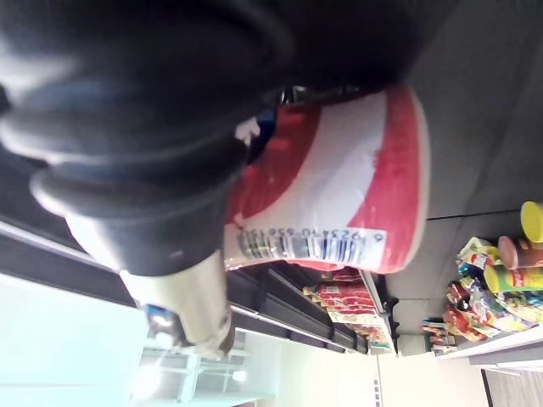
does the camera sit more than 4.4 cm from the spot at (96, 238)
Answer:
Yes.
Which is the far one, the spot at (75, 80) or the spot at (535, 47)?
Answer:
Comparing the spot at (535, 47) and the spot at (75, 80), the more distant object is the spot at (535, 47).
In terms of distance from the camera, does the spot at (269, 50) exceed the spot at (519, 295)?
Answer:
No.
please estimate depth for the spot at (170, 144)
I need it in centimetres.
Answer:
The spot at (170, 144) sits 7.2 cm from the camera.
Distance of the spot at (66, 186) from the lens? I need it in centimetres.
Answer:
Along the camera's viewing axis, the spot at (66, 186) is 7.2 cm out.
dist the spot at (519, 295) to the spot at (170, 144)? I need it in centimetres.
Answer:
The spot at (170, 144) lies at a distance from the spot at (519, 295) of about 85.5 cm.
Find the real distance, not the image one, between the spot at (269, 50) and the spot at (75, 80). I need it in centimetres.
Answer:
The 3D distance between the spot at (269, 50) and the spot at (75, 80) comes to 6.4 cm.
